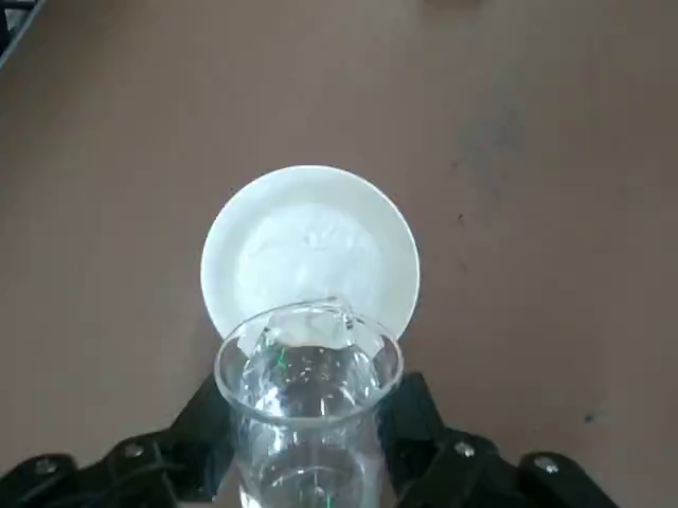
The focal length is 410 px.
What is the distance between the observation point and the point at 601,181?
0.31 meters

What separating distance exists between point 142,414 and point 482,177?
27.4 cm

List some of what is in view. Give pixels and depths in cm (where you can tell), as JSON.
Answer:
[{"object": "measuring cup", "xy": [306, 386]}, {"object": "white bowl", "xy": [310, 255], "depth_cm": 26.4}]

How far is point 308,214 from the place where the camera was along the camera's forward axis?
0.857 feet

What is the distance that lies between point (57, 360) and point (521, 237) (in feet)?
1.02

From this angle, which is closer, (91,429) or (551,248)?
(91,429)

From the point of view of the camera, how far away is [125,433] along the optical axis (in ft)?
0.79

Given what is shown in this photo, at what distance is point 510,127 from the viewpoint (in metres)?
0.31

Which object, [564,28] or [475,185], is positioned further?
[564,28]

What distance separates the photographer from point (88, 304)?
0.25 meters

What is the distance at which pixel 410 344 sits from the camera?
0.27m

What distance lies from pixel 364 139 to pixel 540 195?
5.36 inches

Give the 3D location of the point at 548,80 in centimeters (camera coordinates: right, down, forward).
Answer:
(16.1, -13.9, 31.9)

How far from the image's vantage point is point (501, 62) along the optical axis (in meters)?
0.32

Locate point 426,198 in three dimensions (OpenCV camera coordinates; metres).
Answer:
(0.059, -0.042, 0.289)

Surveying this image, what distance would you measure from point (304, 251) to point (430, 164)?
0.11 meters

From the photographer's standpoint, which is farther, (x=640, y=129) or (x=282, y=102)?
(x=640, y=129)

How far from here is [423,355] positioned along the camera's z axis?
0.886 ft
